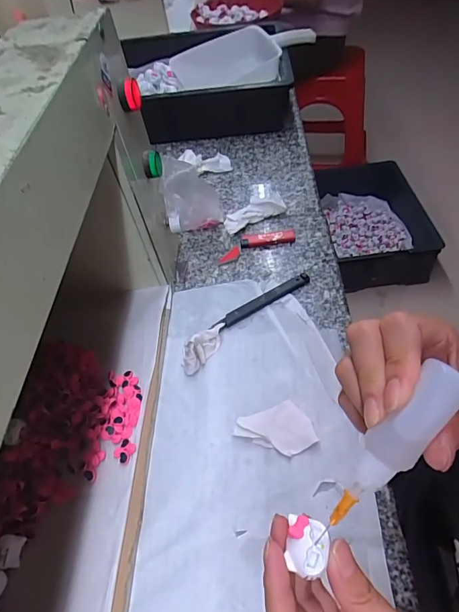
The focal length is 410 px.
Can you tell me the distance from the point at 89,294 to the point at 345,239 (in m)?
1.534

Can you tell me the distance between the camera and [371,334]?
192 millimetres

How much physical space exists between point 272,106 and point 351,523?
0.862m

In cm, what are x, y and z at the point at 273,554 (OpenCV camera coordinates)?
(2.0, 11.6, 18.5)

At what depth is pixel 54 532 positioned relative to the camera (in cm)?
35.6

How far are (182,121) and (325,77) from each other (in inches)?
72.79

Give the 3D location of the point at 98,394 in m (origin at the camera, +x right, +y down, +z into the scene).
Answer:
(-0.135, 0.092, 0.423)

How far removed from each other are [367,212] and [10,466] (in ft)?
6.611

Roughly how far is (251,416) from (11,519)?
23.1 cm

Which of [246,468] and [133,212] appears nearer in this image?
[246,468]

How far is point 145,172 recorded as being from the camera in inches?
18.56

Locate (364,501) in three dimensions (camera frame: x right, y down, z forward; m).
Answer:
(0.117, 0.169, 0.344)

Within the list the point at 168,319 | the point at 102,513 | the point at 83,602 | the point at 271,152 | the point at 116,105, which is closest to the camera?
the point at 83,602

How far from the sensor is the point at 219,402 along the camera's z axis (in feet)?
1.388

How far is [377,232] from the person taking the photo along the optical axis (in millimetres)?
1901

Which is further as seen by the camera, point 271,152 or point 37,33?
point 271,152

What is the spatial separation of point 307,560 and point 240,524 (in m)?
0.177

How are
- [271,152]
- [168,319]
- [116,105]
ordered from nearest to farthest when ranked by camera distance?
1. [116,105]
2. [168,319]
3. [271,152]

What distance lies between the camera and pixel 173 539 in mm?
345

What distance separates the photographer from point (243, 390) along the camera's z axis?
17.05 inches

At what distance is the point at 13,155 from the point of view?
8.95 inches

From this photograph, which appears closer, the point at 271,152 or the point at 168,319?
the point at 168,319

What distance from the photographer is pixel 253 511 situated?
0.352 m
